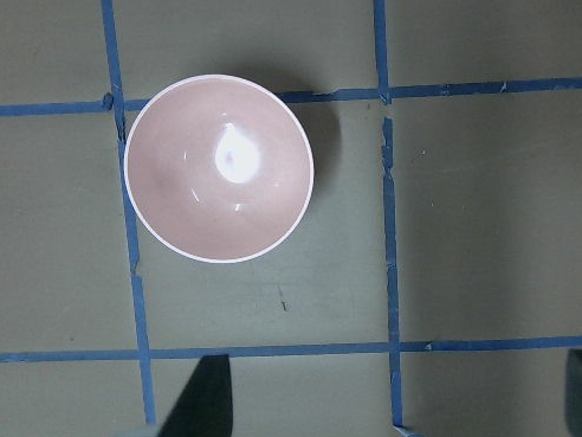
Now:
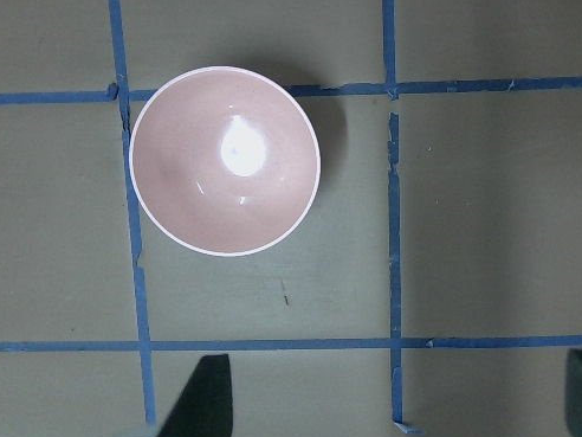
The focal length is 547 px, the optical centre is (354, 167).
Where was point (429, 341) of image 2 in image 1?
[428, 345]
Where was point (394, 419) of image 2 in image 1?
[394, 424]
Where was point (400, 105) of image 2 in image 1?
[393, 110]
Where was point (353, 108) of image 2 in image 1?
[346, 113]
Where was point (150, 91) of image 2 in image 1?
[144, 101]
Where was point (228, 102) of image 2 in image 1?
[222, 110]
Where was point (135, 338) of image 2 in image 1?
[134, 346]
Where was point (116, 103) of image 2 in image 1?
[111, 113]
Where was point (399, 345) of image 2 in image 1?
[397, 349]
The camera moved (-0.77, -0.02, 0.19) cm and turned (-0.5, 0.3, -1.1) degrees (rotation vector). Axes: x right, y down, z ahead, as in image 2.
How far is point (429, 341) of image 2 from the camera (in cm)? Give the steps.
In image 1: (428, 345)
Lens distortion: small
With the camera's turn undone = (428, 345) rotated by (0.5, -0.3, 1.1) degrees = (422, 341)
Shift in x = 422 - 429 = -7 px, too small to triangulate
Depth ~ 51.7 cm
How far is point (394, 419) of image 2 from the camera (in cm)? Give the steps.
In image 1: (394, 424)
Lens distortion: small
With the camera's turn undone = (394, 424) rotated by (0.5, -0.3, 1.1) degrees = (386, 419)
Shift in x = 386 - 394 = -8 px, too small to triangulate
Depth ~ 53.0 cm
